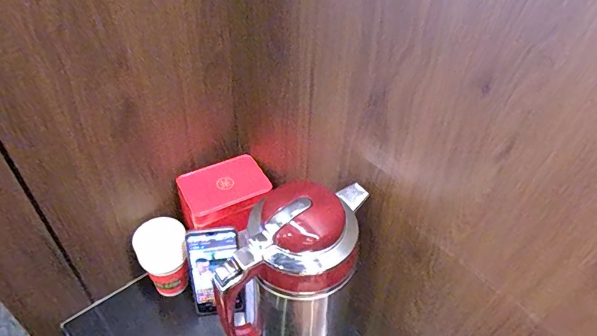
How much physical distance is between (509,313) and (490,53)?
25.3cm

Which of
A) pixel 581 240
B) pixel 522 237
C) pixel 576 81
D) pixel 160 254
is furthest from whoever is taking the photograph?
pixel 160 254

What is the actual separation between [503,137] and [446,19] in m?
0.104

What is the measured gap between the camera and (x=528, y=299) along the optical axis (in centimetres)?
37.9

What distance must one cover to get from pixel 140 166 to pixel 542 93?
541mm

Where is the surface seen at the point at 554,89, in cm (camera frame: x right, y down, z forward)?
(17.7, -5.4, 28.7)

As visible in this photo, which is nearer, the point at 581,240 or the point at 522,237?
the point at 581,240

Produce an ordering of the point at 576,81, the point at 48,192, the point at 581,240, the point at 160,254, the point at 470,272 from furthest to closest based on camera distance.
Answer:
the point at 160,254 > the point at 48,192 > the point at 470,272 > the point at 581,240 > the point at 576,81

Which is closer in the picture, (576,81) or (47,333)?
(576,81)

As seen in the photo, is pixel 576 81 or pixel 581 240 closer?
pixel 576 81

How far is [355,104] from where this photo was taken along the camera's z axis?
1.487ft

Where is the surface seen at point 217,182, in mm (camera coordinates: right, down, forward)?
(-128, 22, 658)

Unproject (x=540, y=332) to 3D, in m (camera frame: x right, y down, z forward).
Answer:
(0.224, 0.152, 0.383)

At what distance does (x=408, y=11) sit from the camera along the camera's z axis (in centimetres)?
34.8

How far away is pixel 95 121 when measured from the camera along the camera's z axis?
0.557 metres

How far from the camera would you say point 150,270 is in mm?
655

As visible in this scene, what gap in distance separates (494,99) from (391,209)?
19.3cm

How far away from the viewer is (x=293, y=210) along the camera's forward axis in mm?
429

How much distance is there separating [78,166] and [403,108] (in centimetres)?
45.8

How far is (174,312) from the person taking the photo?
2.584 feet

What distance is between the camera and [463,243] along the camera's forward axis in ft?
1.354

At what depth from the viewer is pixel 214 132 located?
0.658 meters

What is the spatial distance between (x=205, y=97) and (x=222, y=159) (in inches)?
4.50
